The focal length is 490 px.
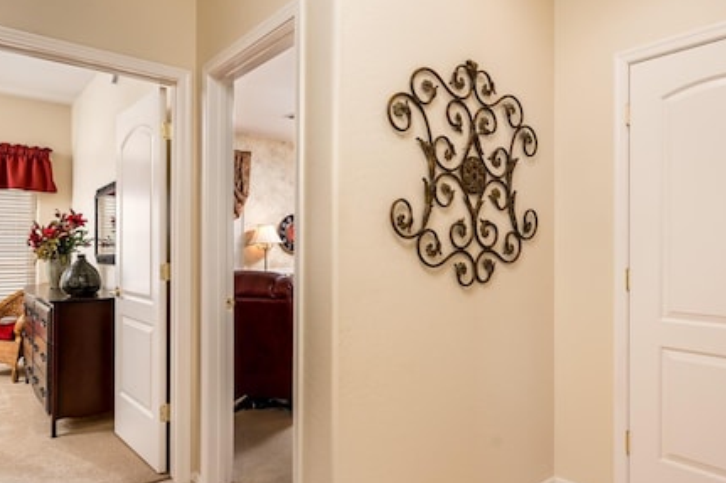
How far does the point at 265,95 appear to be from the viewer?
521cm

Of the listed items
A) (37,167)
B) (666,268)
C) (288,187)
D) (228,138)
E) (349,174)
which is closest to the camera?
(349,174)

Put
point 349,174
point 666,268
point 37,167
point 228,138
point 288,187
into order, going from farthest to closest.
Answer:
point 288,187, point 37,167, point 228,138, point 666,268, point 349,174

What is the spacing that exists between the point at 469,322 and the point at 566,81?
133 centimetres

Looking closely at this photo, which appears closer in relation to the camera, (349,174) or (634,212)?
(349,174)

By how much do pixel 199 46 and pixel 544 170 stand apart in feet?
6.03

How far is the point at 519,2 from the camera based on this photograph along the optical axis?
2292mm

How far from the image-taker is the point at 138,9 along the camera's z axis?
2.58 metres

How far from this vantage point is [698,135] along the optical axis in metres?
1.90

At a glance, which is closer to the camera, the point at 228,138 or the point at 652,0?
the point at 652,0

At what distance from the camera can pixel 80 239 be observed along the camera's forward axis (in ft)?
13.2

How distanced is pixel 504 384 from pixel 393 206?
1001 mm

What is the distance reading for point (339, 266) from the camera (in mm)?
1630

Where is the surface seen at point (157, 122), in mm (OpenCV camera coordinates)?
(-1049, -608, 2776)

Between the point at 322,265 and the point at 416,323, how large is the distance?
0.43 metres

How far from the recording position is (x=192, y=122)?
2655mm

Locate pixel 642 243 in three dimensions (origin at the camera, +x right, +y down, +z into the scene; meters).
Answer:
(1.24, 0.01, 2.06)

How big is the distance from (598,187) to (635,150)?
0.75 ft

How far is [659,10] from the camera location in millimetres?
2071

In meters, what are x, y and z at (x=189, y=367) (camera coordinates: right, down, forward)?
(-0.86, 0.65, 2.56)

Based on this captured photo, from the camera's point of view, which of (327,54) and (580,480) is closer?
(327,54)

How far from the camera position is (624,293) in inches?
83.0

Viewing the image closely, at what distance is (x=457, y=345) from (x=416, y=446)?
427 mm
